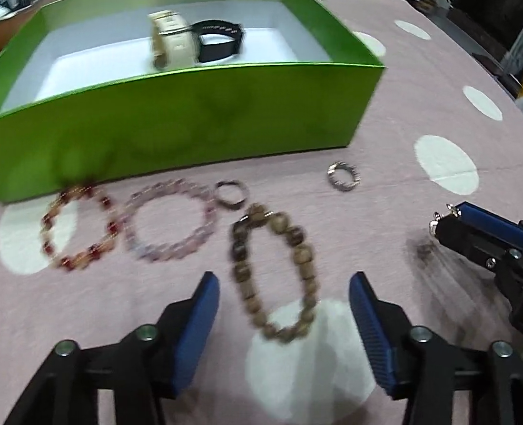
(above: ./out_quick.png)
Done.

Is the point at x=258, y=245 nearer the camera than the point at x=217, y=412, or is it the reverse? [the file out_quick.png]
point at x=217, y=412
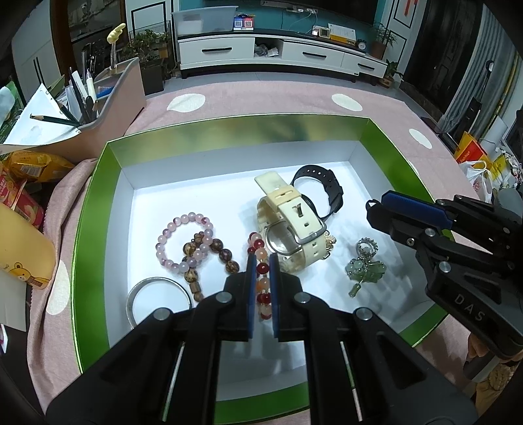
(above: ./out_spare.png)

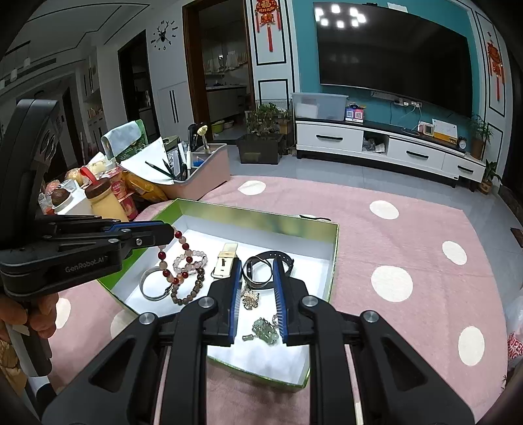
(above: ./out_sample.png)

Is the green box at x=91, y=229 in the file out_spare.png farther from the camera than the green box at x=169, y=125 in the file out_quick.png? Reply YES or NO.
NO
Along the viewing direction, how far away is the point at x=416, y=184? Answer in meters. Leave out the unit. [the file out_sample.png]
1.345
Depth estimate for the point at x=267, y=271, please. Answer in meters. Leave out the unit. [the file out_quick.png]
0.160
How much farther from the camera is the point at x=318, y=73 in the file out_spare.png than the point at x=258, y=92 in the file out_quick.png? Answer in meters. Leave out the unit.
1.410
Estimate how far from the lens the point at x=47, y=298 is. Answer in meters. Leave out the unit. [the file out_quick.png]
0.134
